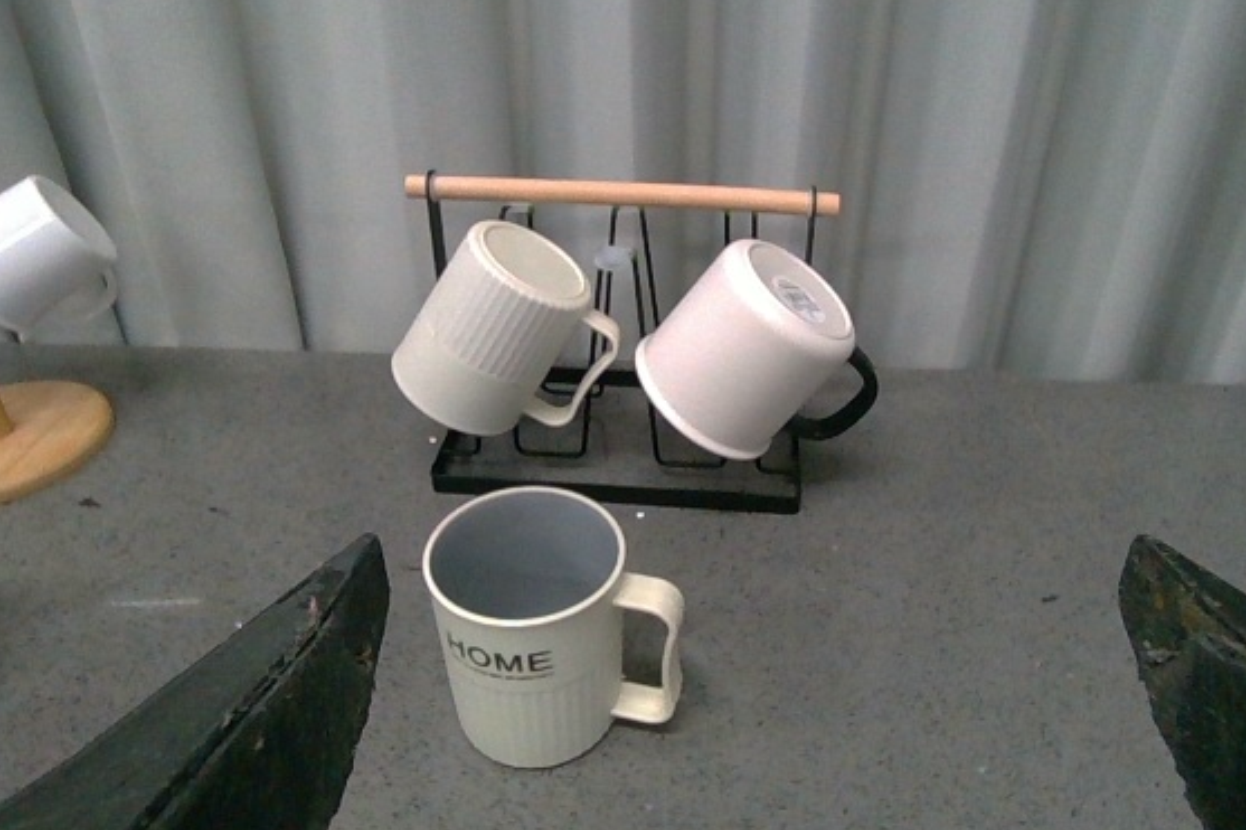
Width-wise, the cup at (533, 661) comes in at 10 cm.
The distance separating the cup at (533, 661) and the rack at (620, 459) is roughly 24 cm.
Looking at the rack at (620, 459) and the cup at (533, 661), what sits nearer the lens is the cup.
